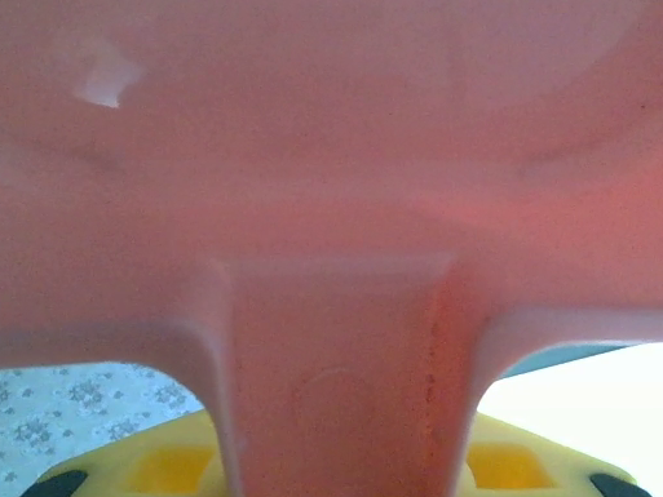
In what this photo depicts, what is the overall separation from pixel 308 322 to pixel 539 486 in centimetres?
4.0

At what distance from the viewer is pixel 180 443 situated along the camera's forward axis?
7.2 cm

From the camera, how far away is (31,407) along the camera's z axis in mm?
759

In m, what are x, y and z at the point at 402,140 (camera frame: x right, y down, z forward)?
(0.010, -0.016, 0.072)

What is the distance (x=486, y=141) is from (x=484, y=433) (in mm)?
42

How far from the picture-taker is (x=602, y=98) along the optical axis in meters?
0.072

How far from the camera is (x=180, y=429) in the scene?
7.5 cm

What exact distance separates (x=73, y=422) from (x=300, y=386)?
85.0 cm

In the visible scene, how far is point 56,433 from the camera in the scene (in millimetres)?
758

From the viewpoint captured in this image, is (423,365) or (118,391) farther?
(118,391)

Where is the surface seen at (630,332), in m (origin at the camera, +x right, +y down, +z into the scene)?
(0.030, 0.008, 0.051)

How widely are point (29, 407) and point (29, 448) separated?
0.058 meters

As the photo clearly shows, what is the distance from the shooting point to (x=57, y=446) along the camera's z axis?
0.753 m

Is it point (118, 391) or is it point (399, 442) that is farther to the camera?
point (118, 391)

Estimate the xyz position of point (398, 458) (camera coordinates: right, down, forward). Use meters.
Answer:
(0.008, 0.025, 0.061)

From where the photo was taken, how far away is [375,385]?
0.190 ft

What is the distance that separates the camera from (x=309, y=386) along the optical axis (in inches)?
2.28

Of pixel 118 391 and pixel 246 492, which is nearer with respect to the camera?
pixel 246 492

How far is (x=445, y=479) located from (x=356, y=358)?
0.018 meters

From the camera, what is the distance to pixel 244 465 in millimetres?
60
